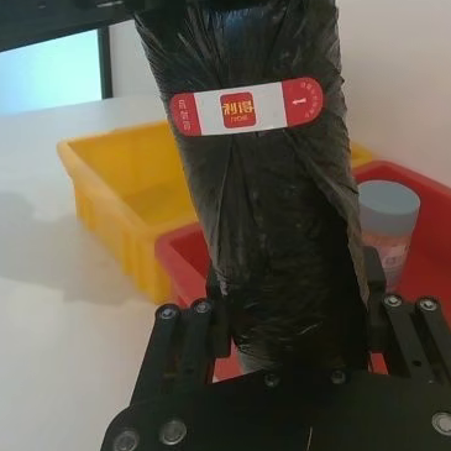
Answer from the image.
From this photo, how wide is the red-and-white sticker? Answer in a sentence.
I'd estimate 0.4 in.
What size is the red-and-white sticker along its longest edge? Tell me briefly.
1.4 in.
